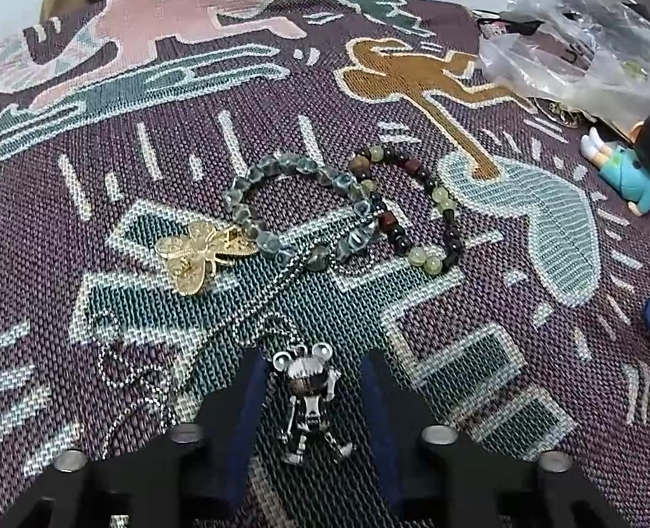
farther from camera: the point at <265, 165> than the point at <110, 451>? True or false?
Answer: true
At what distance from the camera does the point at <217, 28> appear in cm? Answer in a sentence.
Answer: As far as I can tell, the point at <217, 28> is 29.0 centimeters from the camera.
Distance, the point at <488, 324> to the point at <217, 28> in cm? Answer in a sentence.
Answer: distance from the point at <488, 324> to the point at <217, 28> is roughly 31.4 centimeters
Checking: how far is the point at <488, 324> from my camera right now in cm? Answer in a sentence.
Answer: From the viewpoint of this photo, the point at <488, 324> is 15.0 centimeters away.
